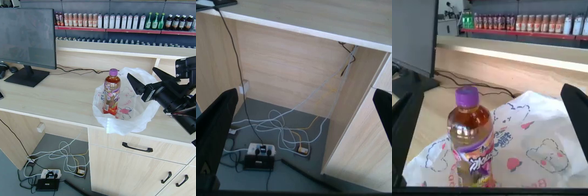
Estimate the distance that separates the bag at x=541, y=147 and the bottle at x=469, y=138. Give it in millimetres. 187 millimeters
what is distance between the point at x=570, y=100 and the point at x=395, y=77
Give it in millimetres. 879 millimeters
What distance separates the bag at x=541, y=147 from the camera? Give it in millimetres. 359 millimeters
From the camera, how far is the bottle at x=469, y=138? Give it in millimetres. 230 millimeters
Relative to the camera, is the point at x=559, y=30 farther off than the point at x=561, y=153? yep
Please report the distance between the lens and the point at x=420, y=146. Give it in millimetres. 408 millimeters
